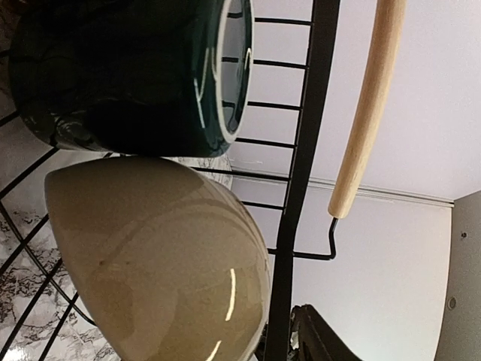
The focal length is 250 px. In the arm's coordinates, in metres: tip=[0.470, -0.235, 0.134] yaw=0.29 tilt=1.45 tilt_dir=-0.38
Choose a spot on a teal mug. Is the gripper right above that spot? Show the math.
Teal mug: pixel (129, 77)
Going straight down, the gripper lands at: (26, 251)
Offset right in the picture ≈ 0.055 m
Offset up in the picture ≈ 0.066 m
Picture right, in the arm's axes = (cos(yaw), sin(yaw)) = (cos(0.29), sin(0.29)) = (0.958, 0.286)
Picture up, in the arm's axes = (-sin(yaw), cos(yaw)) = (-0.286, 0.958)
Move = offset right · picture right + offset up · picture up = 0.055 · (0.958, 0.286) + 0.066 · (-0.286, 0.958) = (0.034, 0.079) m
Target = tip + move = (0.470, -0.235) + (0.034, 0.079) = (0.504, -0.156) m
Length of the move = √(0.034² + 0.079²) = 0.086 m
Lined up (within 0.02 m)? 0.086 ≥ 0.02, so no
